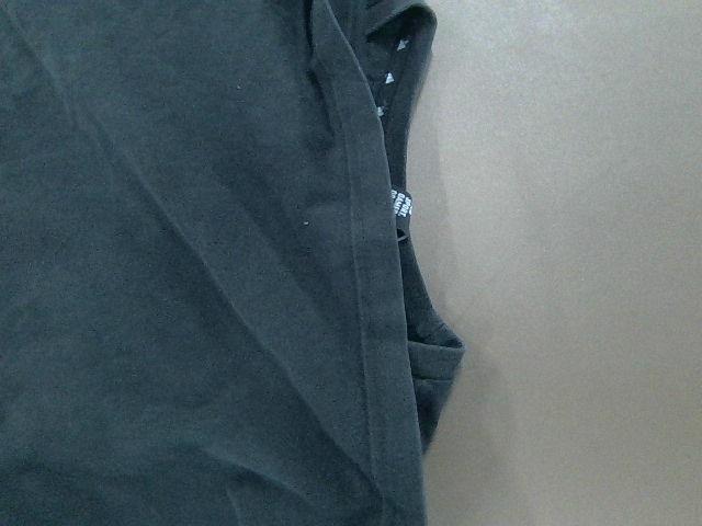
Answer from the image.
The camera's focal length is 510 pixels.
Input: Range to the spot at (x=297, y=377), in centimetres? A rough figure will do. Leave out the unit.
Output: 24
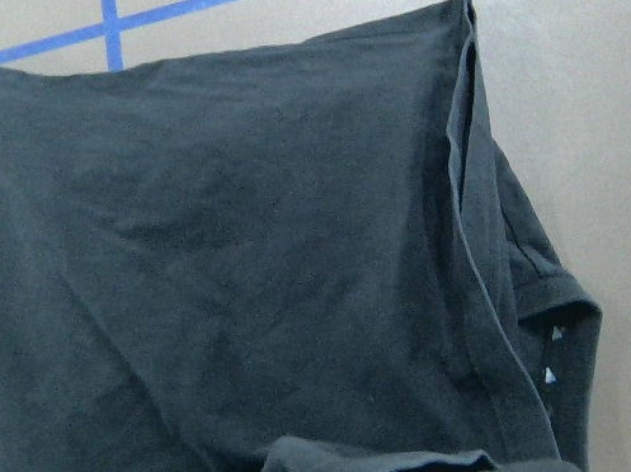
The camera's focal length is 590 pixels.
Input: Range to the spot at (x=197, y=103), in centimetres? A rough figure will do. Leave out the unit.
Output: 34
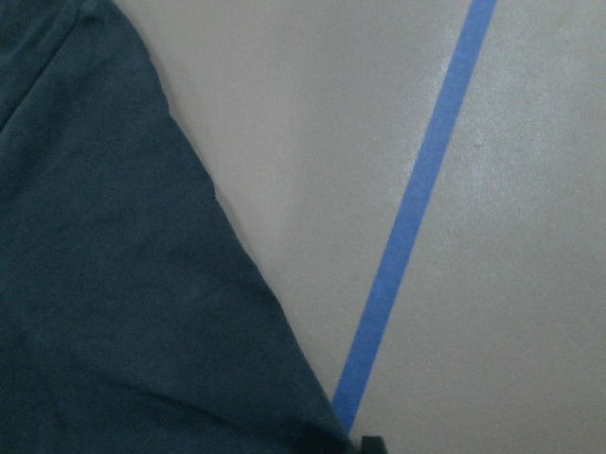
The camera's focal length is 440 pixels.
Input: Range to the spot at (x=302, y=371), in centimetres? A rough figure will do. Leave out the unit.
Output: 16
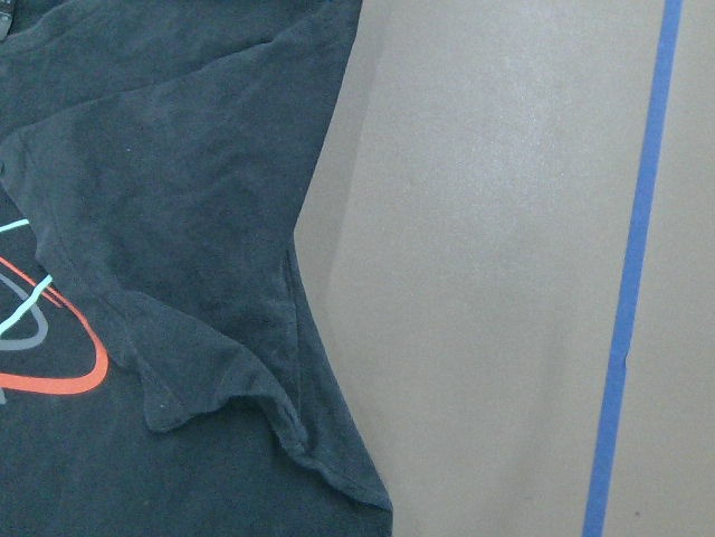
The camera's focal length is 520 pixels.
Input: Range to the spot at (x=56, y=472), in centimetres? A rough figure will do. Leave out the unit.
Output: 27
